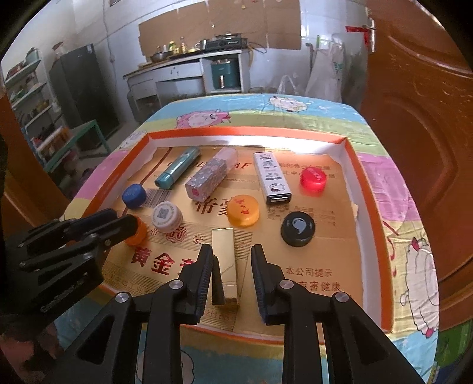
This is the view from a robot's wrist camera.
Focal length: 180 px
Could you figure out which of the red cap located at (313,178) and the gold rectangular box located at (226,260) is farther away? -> The red cap.
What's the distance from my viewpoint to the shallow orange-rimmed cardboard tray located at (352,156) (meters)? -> About 0.180 meters.
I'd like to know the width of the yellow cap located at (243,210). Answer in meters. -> About 0.029 meters.
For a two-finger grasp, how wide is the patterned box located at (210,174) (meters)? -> About 0.025 meters.
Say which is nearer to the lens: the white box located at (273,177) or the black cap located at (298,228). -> The black cap.
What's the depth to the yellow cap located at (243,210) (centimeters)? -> About 15.8 centimeters.
